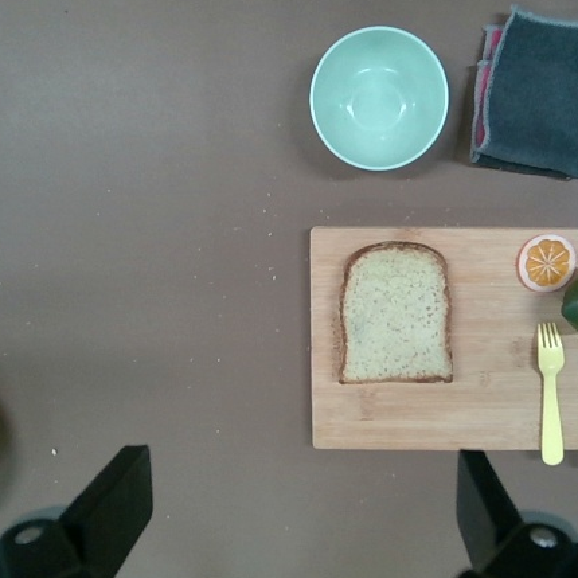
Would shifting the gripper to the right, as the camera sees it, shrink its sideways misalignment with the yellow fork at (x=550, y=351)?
yes
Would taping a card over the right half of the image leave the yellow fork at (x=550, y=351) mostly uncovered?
no
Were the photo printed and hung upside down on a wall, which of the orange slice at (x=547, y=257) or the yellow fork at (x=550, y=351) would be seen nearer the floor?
the orange slice
